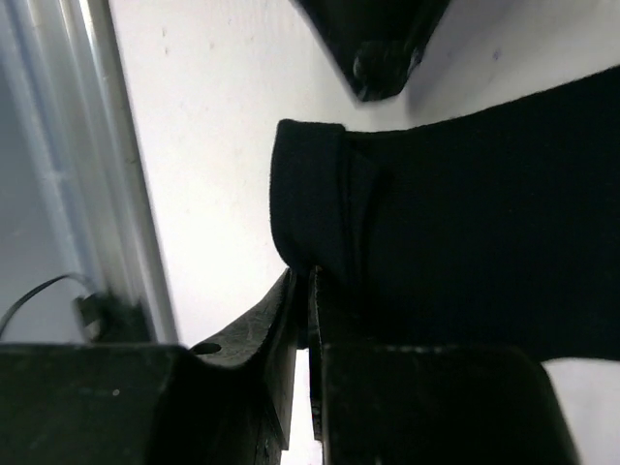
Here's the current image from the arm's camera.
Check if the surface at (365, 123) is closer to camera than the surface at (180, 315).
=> yes
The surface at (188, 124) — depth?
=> 0.179 meters
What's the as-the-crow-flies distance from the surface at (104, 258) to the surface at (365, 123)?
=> 0.205 meters
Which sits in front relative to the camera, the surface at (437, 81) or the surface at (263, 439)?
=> the surface at (263, 439)
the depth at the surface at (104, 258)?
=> 0.252 meters
